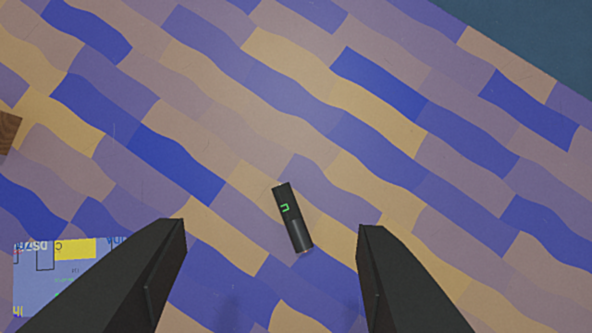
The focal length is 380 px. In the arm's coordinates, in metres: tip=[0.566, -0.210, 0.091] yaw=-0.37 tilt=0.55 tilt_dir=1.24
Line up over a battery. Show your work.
Battery: pixel (292, 217)
Where the gripper would land: (287, 223)
Gap right in the picture ≈ 0.004 m
Gap up in the picture ≈ 0.004 m
Picture right, in the arm's axes = (cos(yaw), sin(yaw)) = (cos(-0.37), sin(-0.37)) = (0.932, -0.362)
Picture up, in the arm's axes = (-sin(yaw), cos(yaw)) = (0.362, 0.932)
Move = gap right * picture right + gap up * picture up = 0.004 * (0.932, -0.362) + 0.004 * (0.362, 0.932) = (0.005, 0.002) m
New position = tip + move = (0.566, -0.210) + (0.005, 0.002) = (0.571, -0.208) m
Length of the move = sqrt(0.005^2 + 0.002^2) = 0.005 m
Already lined up (within 0.02 m)? 0.005 < 0.02, so yes
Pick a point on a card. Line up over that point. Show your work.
Card: pixel (52, 269)
Where the gripper would land: (287, 223)
Gap right in the picture ≈ -0.174 m
Gap up in the picture ≈ -0.041 m
Picture right, in the arm's axes = (cos(yaw), sin(yaw)) = (cos(-0.37), sin(-0.37)) = (0.932, -0.362)
Picture up, in the arm's axes = (-sin(yaw), cos(yaw)) = (0.362, 0.932)
Move = gap right * picture right + gap up * picture up = -0.174 * (0.932, -0.362) + (-0.041) * (0.362, 0.932) = (-0.177, 0.025) m
New position = tip + move = (0.566, -0.210) + (-0.177, 0.025) = (0.389, -0.185) m
Length of the move = sqrt((-0.177)^2 + 0.025^2) = 0.179 m
Already lined up (within 0.02 m)? 0.179 >= 0.02, so no
